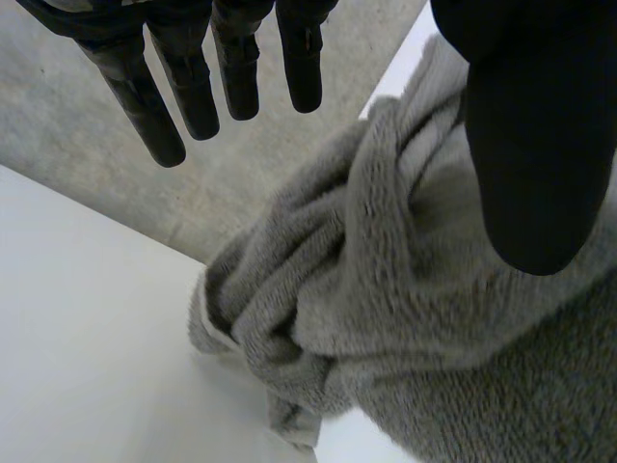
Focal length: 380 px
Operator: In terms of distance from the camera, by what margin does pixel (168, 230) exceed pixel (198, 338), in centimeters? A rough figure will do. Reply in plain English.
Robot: Estimated 24 centimetres.
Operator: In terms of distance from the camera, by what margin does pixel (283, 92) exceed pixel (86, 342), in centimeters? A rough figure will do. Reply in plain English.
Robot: Estimated 24 centimetres.
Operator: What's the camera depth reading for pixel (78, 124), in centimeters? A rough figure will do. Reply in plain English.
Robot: 44 centimetres or so.
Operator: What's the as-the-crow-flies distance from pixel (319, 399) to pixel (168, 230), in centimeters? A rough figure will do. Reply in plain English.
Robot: That's roughly 35 centimetres.
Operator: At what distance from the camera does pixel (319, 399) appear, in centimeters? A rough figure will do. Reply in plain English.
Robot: The camera is 21 centimetres from pixel (319, 399).
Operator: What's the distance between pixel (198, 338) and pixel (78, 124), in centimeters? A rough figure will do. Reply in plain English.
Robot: roughly 34 centimetres
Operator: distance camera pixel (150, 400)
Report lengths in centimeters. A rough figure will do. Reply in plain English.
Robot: 23 centimetres or so.
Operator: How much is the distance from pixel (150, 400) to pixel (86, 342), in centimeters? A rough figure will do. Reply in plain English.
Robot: About 6 centimetres.
